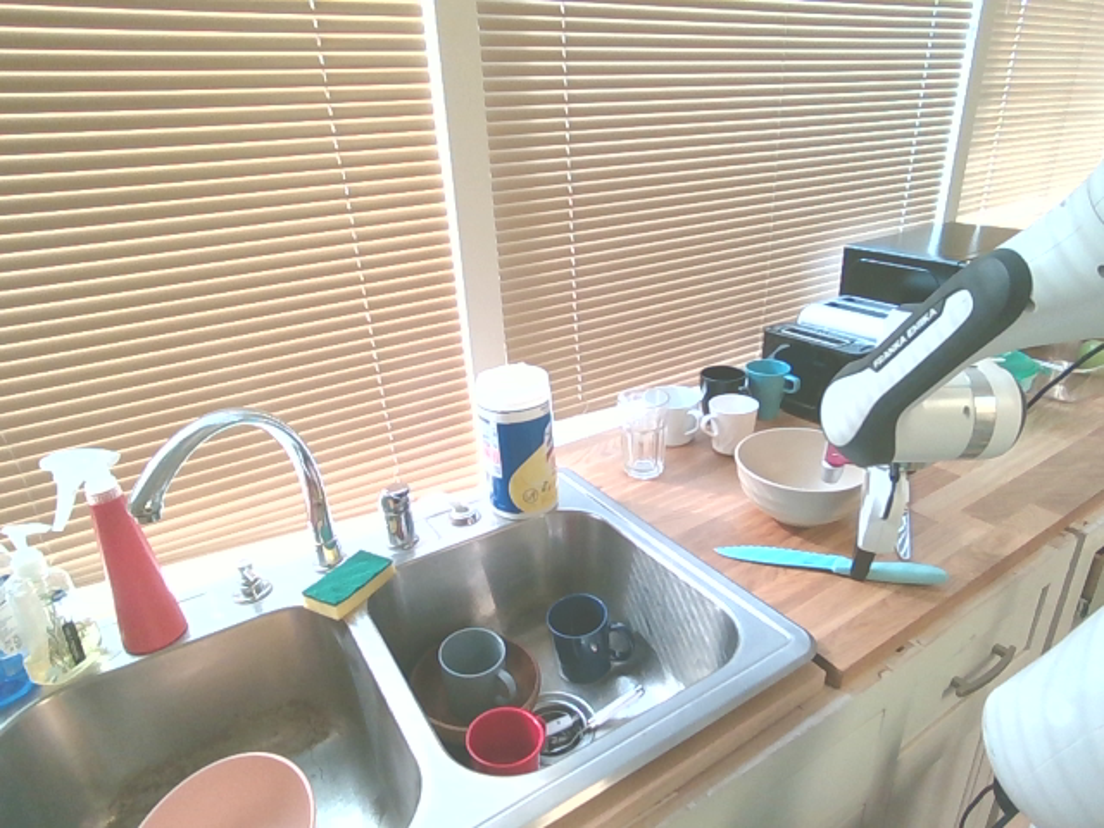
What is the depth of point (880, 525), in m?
0.724
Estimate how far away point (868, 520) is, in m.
0.728
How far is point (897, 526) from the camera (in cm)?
71.8
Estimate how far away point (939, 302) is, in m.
0.530
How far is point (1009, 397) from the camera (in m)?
0.617
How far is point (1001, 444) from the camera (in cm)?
62.6
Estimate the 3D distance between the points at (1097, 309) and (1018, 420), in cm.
19.0
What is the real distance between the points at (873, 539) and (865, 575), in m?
0.140
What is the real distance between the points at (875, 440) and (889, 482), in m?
0.122
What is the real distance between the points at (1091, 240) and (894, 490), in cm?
32.6
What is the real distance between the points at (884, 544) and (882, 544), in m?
0.002
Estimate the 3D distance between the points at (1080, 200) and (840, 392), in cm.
23.9
